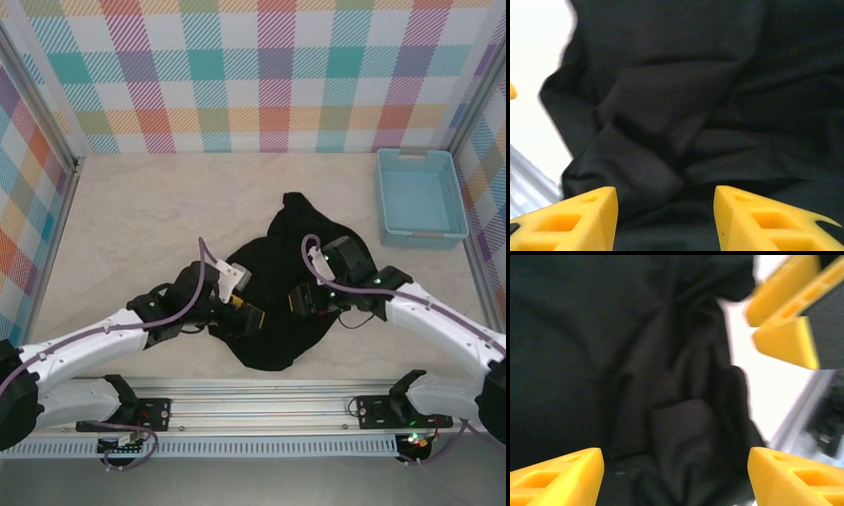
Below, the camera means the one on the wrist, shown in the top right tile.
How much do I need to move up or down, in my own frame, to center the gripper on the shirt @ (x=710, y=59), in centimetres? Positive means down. -3.8
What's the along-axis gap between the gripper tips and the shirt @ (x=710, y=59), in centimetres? 7.9
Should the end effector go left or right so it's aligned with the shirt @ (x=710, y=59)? right
